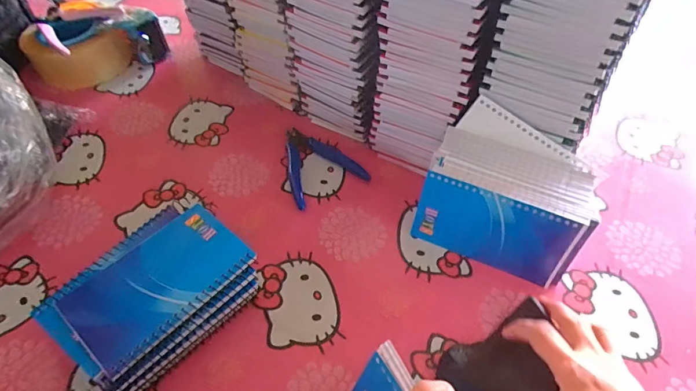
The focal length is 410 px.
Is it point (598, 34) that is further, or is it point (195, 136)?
point (195, 136)

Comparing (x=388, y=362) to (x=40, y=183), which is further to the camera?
(x=40, y=183)

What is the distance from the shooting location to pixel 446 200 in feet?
1.22

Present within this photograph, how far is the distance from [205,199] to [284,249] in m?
0.11

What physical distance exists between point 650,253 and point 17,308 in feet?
1.92

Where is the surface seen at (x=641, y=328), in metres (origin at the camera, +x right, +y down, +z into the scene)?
(0.253, 0.115, 0.353)

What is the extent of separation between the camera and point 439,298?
37.0 centimetres

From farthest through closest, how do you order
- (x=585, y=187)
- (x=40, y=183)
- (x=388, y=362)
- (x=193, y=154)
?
(x=193, y=154) > (x=40, y=183) > (x=585, y=187) > (x=388, y=362)

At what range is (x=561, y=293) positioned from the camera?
1.217 feet

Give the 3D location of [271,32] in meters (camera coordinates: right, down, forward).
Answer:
(-0.087, -0.188, 0.469)

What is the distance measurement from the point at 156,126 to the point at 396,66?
31.0 cm

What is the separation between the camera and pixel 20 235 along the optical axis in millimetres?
386

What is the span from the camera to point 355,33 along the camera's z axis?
1.277 feet

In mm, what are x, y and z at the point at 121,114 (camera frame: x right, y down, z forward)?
(-287, -102, 517)

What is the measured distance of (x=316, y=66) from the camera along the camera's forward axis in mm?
454

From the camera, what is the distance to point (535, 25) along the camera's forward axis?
31.5 cm

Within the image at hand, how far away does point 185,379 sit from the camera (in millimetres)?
324

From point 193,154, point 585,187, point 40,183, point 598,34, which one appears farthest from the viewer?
point 193,154

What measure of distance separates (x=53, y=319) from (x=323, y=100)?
1.105 ft

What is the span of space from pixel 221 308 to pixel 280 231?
102 millimetres

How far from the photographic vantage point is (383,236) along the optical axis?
0.41 metres

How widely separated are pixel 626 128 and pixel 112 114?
0.64m

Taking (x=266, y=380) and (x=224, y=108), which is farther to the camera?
(x=224, y=108)
